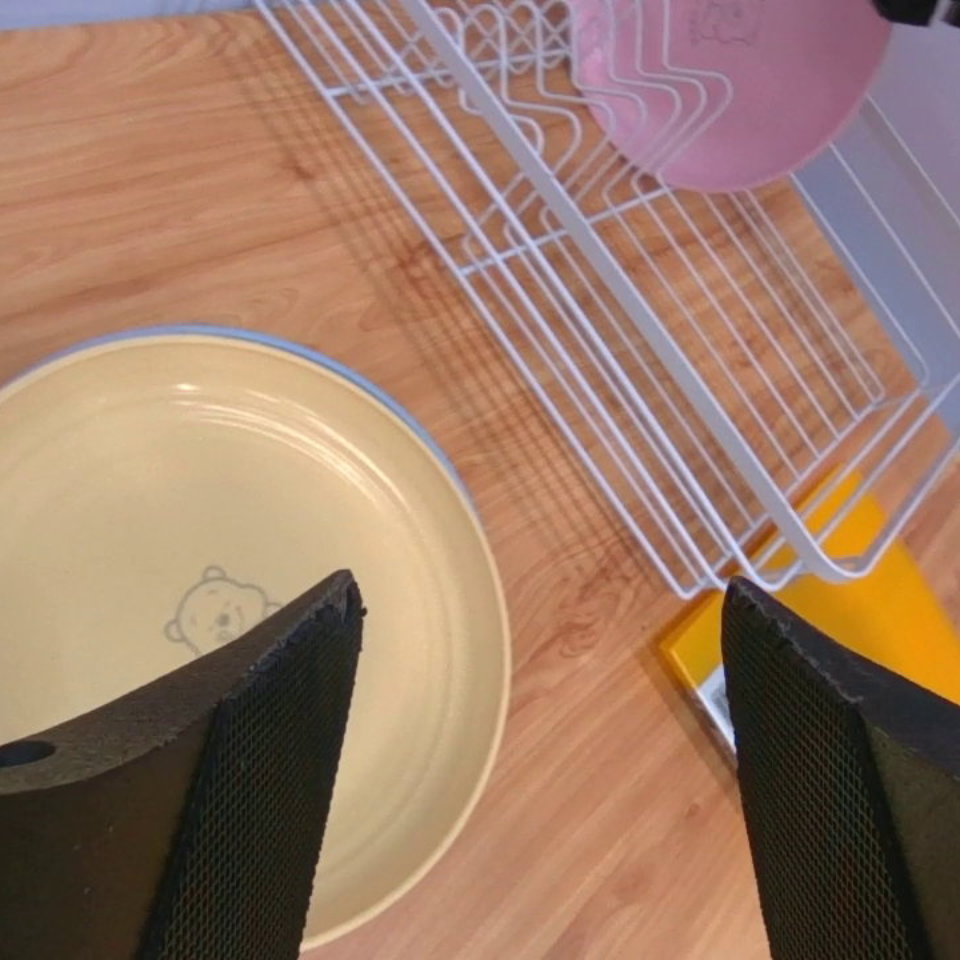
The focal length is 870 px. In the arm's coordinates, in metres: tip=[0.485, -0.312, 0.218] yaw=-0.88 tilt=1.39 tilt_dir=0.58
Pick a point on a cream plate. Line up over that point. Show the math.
Cream plate: pixel (119, 520)
Going straight down, the gripper lands at: (236, 768)
Offset right in the picture ≈ -0.056 m
Offset up in the picture ≈ 0.078 m
Picture right, in the arm's axes = (cos(yaw), sin(yaw)) = (cos(-0.88), sin(-0.88)) = (0.637, -0.771)
Picture up, in the arm's axes = (-sin(yaw), cos(yaw)) = (0.771, 0.637)
Move = offset right · picture right + offset up · picture up = -0.056 · (0.637, -0.771) + 0.078 · (0.771, 0.637) = (0.024, 0.093) m
Target = tip + move = (0.485, -0.312) + (0.024, 0.093) = (0.509, -0.219) m
Distance to move = √(0.024² + 0.093²) = 0.096 m
Already lined up (within 0.02 m)? 0.096 ≥ 0.02, so no
